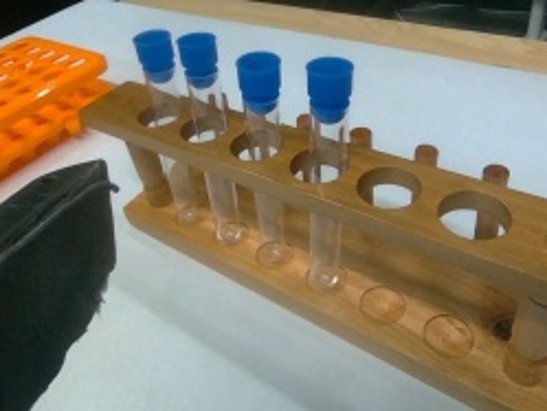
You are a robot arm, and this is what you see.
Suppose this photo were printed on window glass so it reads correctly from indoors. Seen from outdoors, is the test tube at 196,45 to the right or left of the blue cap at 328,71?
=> right
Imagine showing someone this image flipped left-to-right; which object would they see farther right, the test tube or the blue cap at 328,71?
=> the test tube
